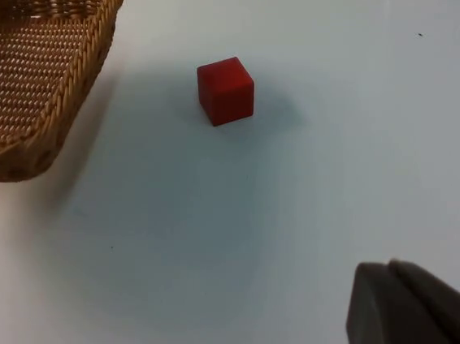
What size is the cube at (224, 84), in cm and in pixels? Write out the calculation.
Real size ≈ 6.8 cm
Edges: (218, 62), (234, 120)
Size in the image = √((234 − 218)² + (120 − 62)²) = 60 px
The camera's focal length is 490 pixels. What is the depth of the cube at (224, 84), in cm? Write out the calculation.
Distance from the camera = focal length × real size / size in the image = 490 × 6.8 / 60 = 55.5 cm
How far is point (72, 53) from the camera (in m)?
0.560
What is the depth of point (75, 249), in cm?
46.1
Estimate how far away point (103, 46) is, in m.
0.489
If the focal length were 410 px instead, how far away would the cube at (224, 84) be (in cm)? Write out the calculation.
Distance from the camera = focal length × real size / size in the image = 410 × 6.8 / 60 = 46.5 cm
